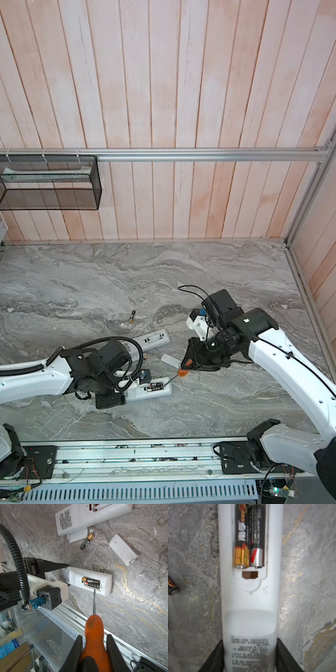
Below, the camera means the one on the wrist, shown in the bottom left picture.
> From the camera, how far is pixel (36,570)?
About 213 mm
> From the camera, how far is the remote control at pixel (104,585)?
About 203 mm
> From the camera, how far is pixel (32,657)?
About 743 mm
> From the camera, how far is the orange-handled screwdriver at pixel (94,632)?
About 84 mm
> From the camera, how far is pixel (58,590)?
About 166 mm
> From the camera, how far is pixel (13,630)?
About 912 mm
